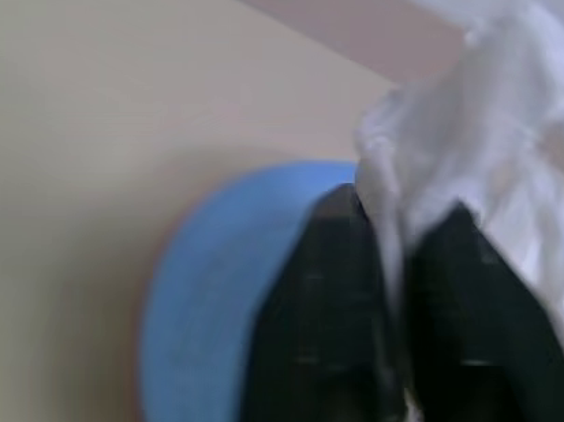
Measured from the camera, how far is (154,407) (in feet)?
0.504

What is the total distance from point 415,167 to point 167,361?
0.113 m

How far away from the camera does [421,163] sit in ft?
0.256

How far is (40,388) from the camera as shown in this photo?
16.7cm

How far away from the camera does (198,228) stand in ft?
0.651

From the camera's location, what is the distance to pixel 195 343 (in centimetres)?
17.6

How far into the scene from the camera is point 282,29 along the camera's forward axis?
39.1 cm

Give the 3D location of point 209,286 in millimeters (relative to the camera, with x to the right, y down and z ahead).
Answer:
(-25, 25, 192)

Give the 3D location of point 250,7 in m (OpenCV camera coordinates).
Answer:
(-0.023, -0.151, 0.392)

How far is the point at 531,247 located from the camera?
11.3 cm

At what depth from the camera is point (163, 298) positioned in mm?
174

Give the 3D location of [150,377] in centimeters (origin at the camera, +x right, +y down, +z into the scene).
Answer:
(-3.6, 4.6, 15.7)

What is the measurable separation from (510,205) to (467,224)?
40 millimetres

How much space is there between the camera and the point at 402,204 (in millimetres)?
73
